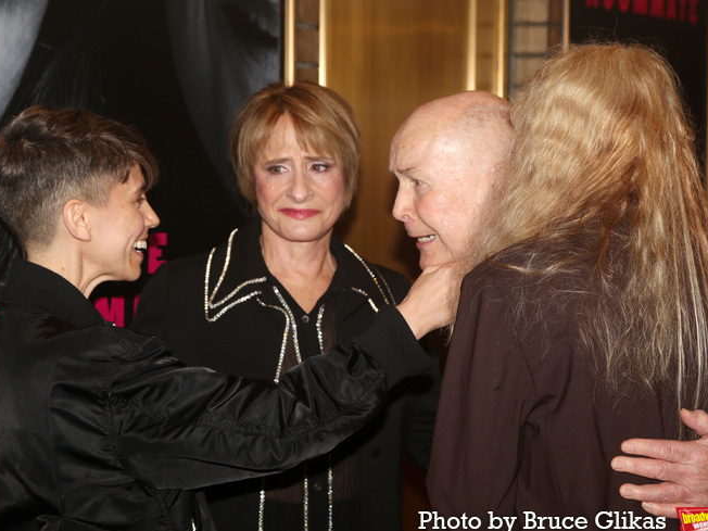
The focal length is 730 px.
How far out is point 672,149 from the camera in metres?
1.42

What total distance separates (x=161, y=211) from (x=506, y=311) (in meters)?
1.76

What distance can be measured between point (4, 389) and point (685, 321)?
128 cm

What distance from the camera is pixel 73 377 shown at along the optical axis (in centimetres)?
140

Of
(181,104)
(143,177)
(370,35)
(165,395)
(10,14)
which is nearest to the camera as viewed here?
(165,395)

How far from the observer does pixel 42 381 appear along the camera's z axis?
1.40 metres

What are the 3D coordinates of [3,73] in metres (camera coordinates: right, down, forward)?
(-1.07, -0.59, 2.25)

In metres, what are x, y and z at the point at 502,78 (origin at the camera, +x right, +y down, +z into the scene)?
(0.76, -0.95, 3.75)

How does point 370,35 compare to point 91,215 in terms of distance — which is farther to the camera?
point 370,35

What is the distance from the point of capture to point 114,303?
2.65m

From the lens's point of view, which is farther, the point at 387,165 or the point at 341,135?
the point at 387,165

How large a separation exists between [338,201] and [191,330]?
0.66 metres

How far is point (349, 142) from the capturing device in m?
2.50

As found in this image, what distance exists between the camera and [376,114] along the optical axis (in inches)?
135

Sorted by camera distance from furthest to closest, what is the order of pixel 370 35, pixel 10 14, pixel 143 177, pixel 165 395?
pixel 370 35 → pixel 10 14 → pixel 143 177 → pixel 165 395

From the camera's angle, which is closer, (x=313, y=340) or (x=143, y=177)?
(x=143, y=177)

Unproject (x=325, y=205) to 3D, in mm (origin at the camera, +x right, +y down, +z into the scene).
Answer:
(-97, -200, 2462)

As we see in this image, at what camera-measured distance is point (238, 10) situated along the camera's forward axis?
2.87 meters

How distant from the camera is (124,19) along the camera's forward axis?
253 cm

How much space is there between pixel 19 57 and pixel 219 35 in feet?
2.65

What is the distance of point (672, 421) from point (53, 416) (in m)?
1.17

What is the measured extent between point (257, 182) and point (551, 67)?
4.08 ft

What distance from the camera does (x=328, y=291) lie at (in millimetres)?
2392
